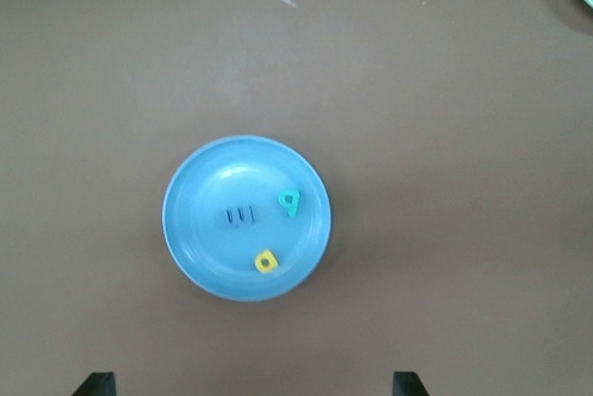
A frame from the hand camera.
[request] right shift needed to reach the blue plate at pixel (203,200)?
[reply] nope
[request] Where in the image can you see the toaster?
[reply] I can't see the toaster here.
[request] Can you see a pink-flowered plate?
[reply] nope
